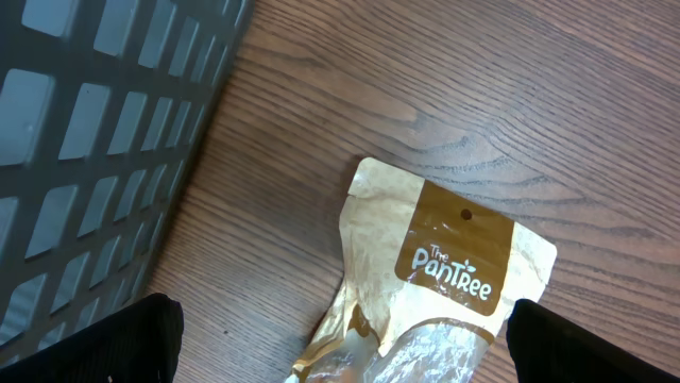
**how far away is the brown pouch at column 446, row 265 from the camera in this shot
Reply in plain English.**
About 20.9 centimetres.

**Give an estimate of the distance between the brown pouch at column 446, row 265 and pixel column 453, row 329. Reply in plain English.**
Looks like 4.0 centimetres.

**What's the range from the camera to pixel column 135, row 203? Reply in plain English.**
It's roughly 17.1 centimetres from the lens.

**Which is the more faraway one, pixel column 453, row 329 or pixel column 153, row 310? Reply in plain English.**
The farther one is pixel column 453, row 329.

**Depth reading at pixel column 436, row 29? Reply in plain English.**
I'd say 23.3 centimetres.

**Would pixel column 617, row 87 be more than 16 centimetres from the camera in this shot? True or false?**
true

